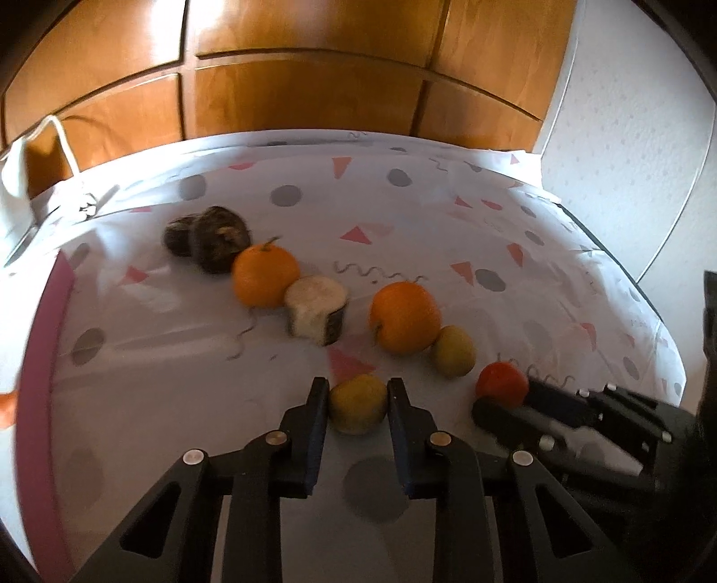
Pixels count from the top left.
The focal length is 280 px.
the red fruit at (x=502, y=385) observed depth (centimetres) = 13
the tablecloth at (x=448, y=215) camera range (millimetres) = 279
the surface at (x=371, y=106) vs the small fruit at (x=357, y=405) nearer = small fruit at (x=357, y=405)
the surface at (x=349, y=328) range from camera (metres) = 0.16
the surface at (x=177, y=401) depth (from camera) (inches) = 4
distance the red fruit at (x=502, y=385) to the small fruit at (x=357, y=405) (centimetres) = 8
